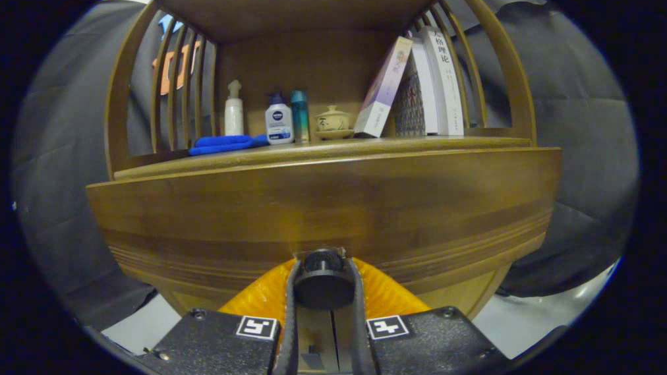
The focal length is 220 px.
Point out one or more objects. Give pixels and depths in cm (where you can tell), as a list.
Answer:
- countertop (328,152): 17.7 cm
- white-and-blue bottle (279,120): 44.9 cm
- saucer (333,122): 42.0 cm
- round dark knob (323,275)
- white pump bottle (234,109): 43.2 cm
- folded blue cloth (225,145): 36.1 cm

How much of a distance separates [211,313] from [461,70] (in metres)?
0.477

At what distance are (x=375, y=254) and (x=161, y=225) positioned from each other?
0.227 meters

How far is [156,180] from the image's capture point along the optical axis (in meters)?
0.164

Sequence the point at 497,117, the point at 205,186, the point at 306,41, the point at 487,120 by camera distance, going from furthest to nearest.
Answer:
1. the point at 497,117
2. the point at 306,41
3. the point at 487,120
4. the point at 205,186

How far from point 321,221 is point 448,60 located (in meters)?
0.387

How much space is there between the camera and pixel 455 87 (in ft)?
0.985

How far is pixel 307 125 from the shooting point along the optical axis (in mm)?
482

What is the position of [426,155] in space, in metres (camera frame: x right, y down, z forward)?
(0.081, -0.032, 0.175)

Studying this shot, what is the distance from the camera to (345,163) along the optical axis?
0.172 metres

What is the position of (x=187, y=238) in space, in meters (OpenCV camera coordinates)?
(-0.150, 0.062, 0.180)

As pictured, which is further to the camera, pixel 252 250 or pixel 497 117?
pixel 497 117

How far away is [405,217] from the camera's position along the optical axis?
186mm

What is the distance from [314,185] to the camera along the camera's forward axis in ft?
0.573

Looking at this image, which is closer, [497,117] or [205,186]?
[205,186]

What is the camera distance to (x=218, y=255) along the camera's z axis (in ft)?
0.606

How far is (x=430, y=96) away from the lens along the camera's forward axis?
1.089 ft

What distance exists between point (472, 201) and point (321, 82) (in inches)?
17.81
